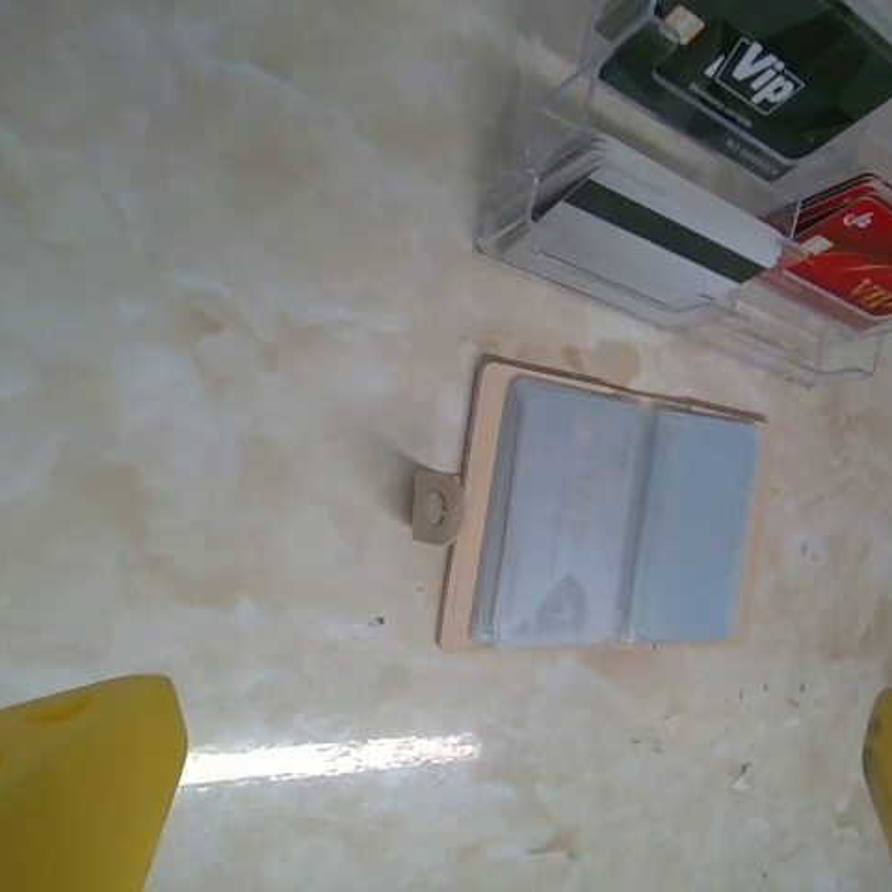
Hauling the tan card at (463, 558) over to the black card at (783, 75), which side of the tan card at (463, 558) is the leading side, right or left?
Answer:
right
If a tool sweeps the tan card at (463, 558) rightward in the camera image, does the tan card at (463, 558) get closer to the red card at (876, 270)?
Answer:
yes
